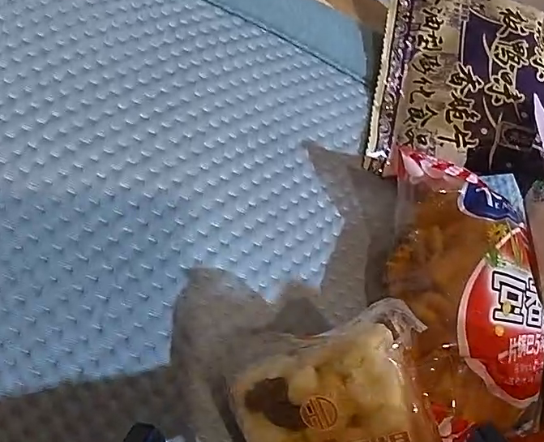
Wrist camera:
What distance separates the surface at (x=516, y=318) from the camera? A rough figure will do.
=> 0.16 metres.
Give the 3D distance separating the surface at (x=443, y=211) and the surface at (x=239, y=216). A rough figure will do.
=> 0.07 metres.
Can you tell how far the surface at (x=134, y=336) is from the camera? A rough figure will do.
=> 0.14 metres.
The surface at (x=239, y=216) or the surface at (x=532, y=116), farther from camera?
=> The surface at (x=532, y=116).
How far away from the viewer does the surface at (x=158, y=186) sit? A rough figure will do.
=> 0.15 metres.
Please tell me the depth of the surface at (x=443, y=211) as seen from the camera. A rough figure will do.
=> 0.17 metres.
Depth to the surface at (x=273, y=332), please. A rough figure will do.
=> 0.16 metres.
